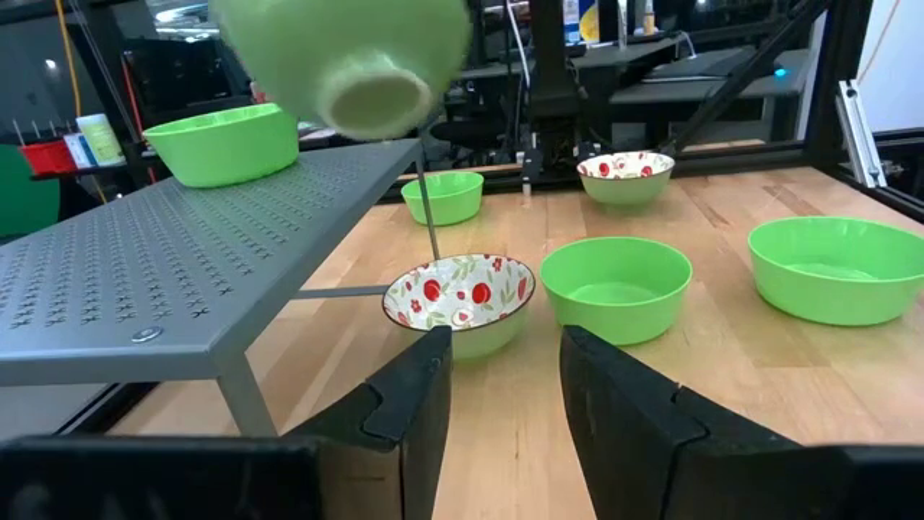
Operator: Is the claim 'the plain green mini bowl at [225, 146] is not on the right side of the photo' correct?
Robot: yes
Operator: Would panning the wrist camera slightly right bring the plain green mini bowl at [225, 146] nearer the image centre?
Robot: no
